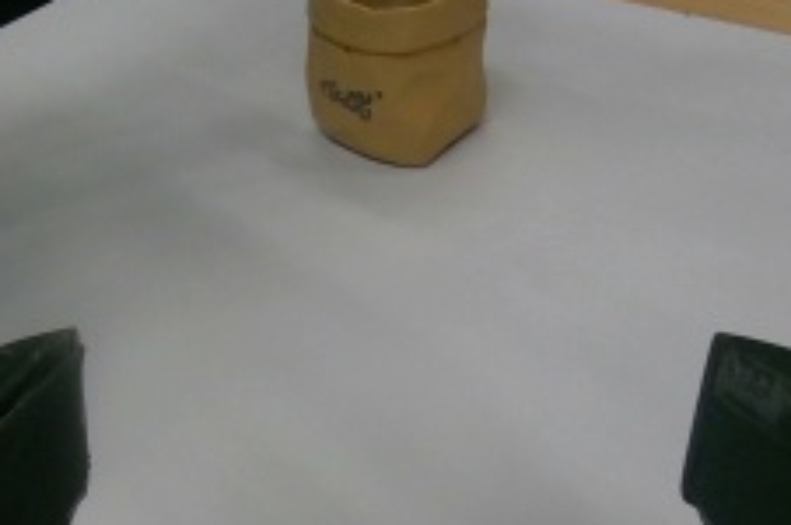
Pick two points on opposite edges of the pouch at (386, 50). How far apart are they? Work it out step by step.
True size ≈ 7.5 cm
Endpoints: (309, 50), (481, 50)
Size in the image = 481 − 309 = 172 px
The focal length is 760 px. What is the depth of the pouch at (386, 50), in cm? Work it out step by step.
Depth = focal length × true size / size in the image = 760 × 7.5 / 172 = 33.1 cm
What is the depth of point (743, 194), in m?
0.30
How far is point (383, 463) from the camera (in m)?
0.25
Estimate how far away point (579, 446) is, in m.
0.24
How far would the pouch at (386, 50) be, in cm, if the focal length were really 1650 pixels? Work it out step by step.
Depth = focal length × true size / size in the image = 1650 × 7.5 / 172 = 71.9 cm
